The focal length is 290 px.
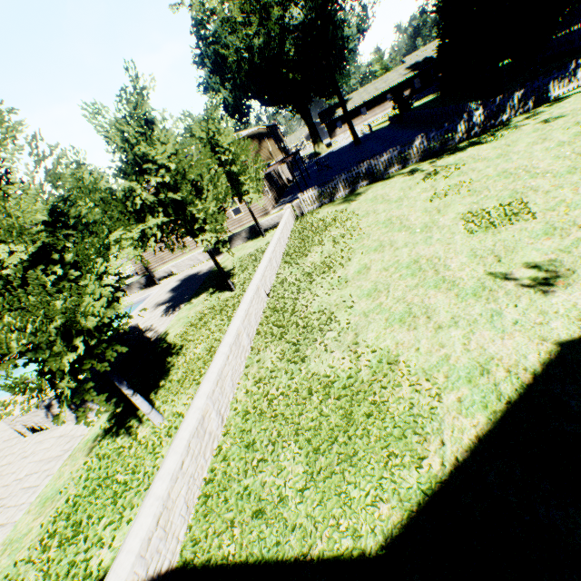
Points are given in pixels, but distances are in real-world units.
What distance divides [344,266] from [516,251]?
4579 millimetres

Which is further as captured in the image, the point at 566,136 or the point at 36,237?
the point at 566,136

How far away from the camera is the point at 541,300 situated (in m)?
4.97

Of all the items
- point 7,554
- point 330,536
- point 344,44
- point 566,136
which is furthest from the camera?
point 344,44

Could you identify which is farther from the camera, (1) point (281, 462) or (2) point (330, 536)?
(1) point (281, 462)

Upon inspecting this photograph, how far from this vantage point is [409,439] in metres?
4.00

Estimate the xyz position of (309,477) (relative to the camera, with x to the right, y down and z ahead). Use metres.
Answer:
(0.27, 2.75, 4.26)

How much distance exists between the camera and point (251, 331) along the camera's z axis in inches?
330

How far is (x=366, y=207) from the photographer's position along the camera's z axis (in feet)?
45.9

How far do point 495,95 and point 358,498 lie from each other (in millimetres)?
26416

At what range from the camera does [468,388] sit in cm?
427

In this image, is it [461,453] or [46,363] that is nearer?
[461,453]

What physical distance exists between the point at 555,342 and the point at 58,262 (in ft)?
26.6

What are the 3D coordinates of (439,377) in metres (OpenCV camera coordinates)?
(2.39, 1.39, 4.65)

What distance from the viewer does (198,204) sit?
33.8 feet

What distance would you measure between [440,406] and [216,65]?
54.4 m

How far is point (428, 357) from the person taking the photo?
507 centimetres

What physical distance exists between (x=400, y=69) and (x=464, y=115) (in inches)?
2077

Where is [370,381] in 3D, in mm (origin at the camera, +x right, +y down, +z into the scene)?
(1417, 1610, 5125)

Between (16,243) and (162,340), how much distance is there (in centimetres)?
757

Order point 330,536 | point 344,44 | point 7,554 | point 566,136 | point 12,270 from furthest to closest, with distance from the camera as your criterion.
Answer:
point 344,44
point 566,136
point 7,554
point 12,270
point 330,536

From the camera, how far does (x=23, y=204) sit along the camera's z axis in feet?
16.1

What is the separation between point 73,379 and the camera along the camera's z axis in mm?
5359
